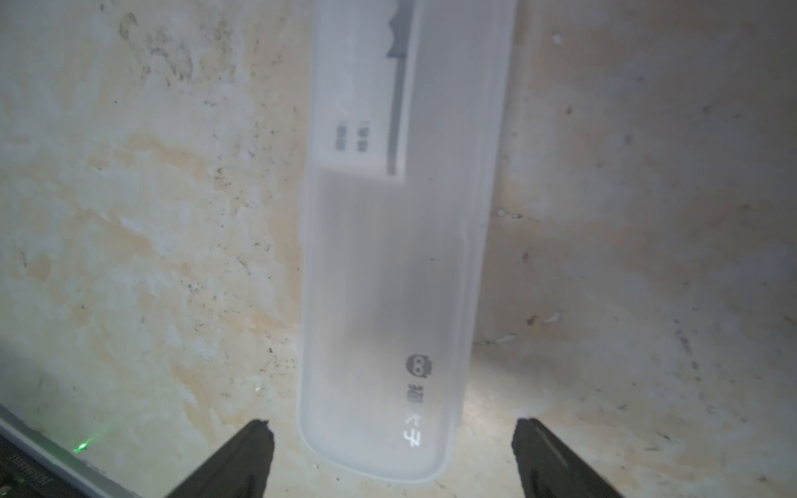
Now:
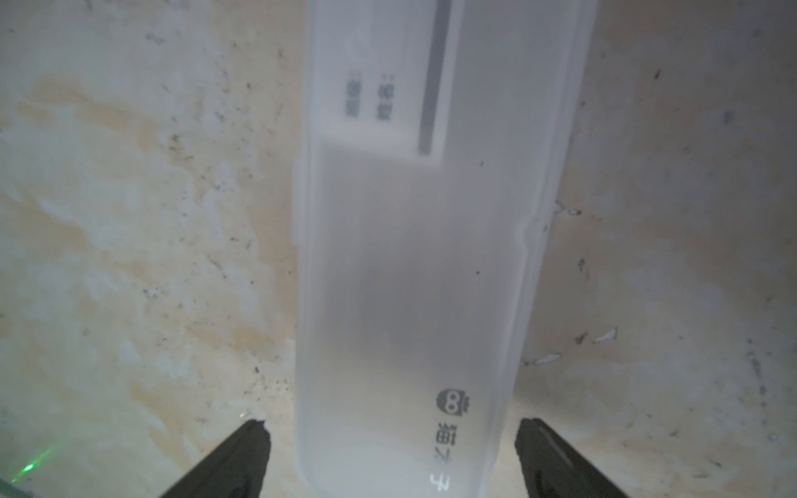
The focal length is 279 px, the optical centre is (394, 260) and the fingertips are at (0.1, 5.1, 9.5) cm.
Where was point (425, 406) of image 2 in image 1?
[398, 371]
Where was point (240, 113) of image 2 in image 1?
[265, 151]
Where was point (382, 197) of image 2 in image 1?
[362, 207]
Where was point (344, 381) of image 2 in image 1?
[337, 357]
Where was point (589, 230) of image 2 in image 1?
[529, 229]
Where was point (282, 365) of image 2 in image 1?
[290, 346]
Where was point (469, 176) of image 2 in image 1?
[426, 189]
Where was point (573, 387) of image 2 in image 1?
[529, 363]
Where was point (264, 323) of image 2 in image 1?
[277, 311]
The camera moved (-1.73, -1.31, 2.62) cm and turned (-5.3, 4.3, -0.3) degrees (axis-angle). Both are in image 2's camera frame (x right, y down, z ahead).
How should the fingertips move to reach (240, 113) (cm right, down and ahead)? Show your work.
In image 1: (265, 151)
Lens distortion: small
Corrected for the turn = (265, 151) rotated by (5.3, -4.3, 0.3) degrees = (233, 114)
Disparity in x = 233 − 240 = -7 px, too small to triangulate
Estimated depth ≈ 9.8 cm
Right of the camera ≈ -5.4 cm
Down from the camera ≈ -4.8 cm
Offset = (right, down, depth) − fingertips = (-5.4, -4.8, 9.8) − (0.1, 5.1, 9.5) = (-5.5, -9.9, 0.3) cm
Would closing now pinch that exact spot? no
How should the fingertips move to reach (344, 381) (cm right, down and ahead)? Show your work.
In image 1: (337, 357)
Lens distortion: small
Corrected for the turn = (337, 357) rotated by (5.3, -4.3, 0.3) degrees = (316, 330)
Disparity in y = 330 − 381 = -51 px
Pixels from centre = 330 − 260 = 70 px
Depth = (focal length × move down − pixels from centre × move ahead) / disparity = (279 × (-1.31) − 70 × 2.62) / (-51) = (-365.49 − 183.4) / (-51) = -548.89 / (-51) = 10.8 cm
Right of the camera ≈ -1.9 cm
Down from the camera ≈ 4.3 cm
Offset = (right, down, depth) − fingertips = (-1.9, 4.3, 10.8) − (0.1, 5.1, 9.5) = (-2.0, -0.8, 1.3) cm
Would closing now pinch that exact spot? maybe
